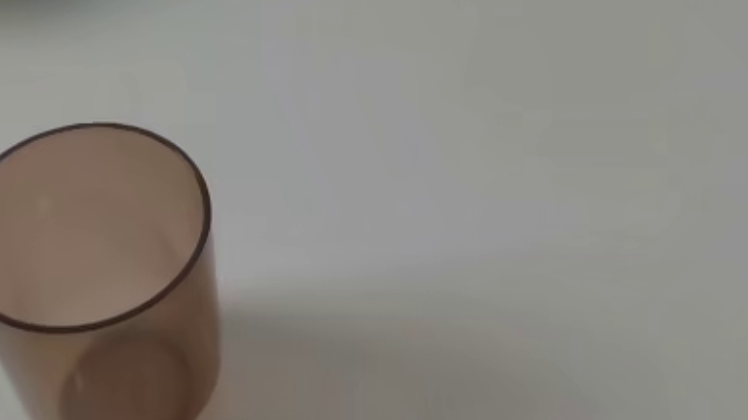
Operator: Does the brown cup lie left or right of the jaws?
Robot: Left.
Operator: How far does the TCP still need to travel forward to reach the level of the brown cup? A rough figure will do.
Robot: 22 centimeters.
